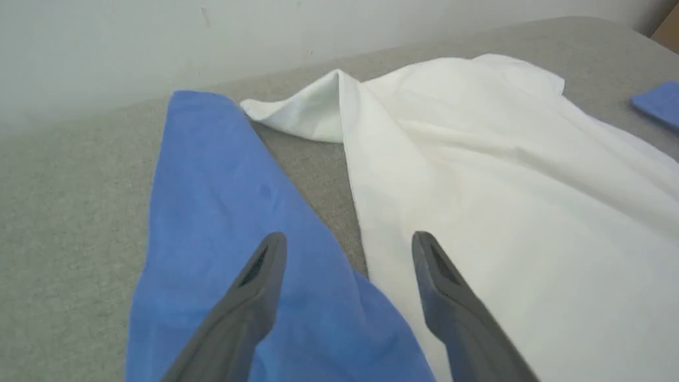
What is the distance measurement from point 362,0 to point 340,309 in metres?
0.40

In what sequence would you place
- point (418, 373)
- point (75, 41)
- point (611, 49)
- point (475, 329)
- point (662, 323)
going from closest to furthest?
point (475, 329)
point (418, 373)
point (662, 323)
point (75, 41)
point (611, 49)

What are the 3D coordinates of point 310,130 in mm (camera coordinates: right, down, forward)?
(-21, -44, 237)

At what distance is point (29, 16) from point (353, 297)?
1.271 feet

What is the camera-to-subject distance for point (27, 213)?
19.1 cm

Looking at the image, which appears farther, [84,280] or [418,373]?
[84,280]

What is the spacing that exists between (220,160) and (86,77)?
0.28 meters

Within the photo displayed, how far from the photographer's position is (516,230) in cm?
18.1

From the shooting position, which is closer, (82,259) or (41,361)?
(41,361)

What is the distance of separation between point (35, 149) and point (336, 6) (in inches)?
13.22

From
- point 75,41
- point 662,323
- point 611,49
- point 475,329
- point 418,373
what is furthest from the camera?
point 611,49

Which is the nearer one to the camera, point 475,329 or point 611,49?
point 475,329

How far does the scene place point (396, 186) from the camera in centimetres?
18.3

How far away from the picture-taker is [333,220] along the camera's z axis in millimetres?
197

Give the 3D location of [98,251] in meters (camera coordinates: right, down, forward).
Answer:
(-0.125, 0.032, 0.173)

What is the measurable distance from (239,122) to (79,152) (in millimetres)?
114

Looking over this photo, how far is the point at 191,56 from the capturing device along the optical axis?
38.4 cm

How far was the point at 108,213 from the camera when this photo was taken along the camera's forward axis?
190 mm

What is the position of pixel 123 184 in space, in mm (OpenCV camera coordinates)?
(-133, -4, 205)

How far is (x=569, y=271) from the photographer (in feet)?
0.54

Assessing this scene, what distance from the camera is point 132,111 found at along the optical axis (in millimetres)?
262

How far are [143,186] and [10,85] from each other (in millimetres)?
273

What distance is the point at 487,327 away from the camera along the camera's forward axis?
2.63 inches
